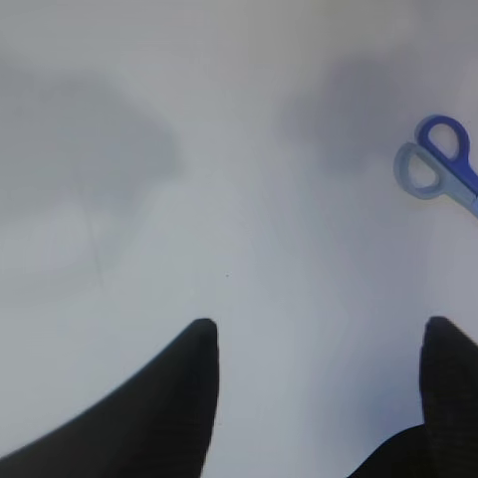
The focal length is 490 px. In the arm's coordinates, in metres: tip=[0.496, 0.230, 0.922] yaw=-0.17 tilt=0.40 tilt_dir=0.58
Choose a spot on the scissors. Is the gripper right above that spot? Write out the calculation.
Scissors: at (458, 181)
Spot straight below the gripper: (233, 254)
Gap right in the picture ≈ 0.135 m
Gap up in the picture ≈ 0.039 m
Picture right, in the arm's axes = (cos(yaw), sin(yaw)) = (cos(-0.17), sin(-0.17)) = (0.986, -0.169)
Picture up, in the arm's axes = (-sin(yaw), cos(yaw)) = (0.169, 0.986)
Move = gap right * picture right + gap up * picture up = 0.135 * (0.986, -0.169) + 0.039 * (0.169, 0.986) = (0.140, 0.016) m
New position = tip + move = (0.496, 0.230) + (0.140, 0.016) = (0.636, 0.246) m
Length of the move = sqrt(0.140^2 + 0.016^2) = 0.141 m
Lined up (within 0.02 m)? 0.141 >= 0.02, so no
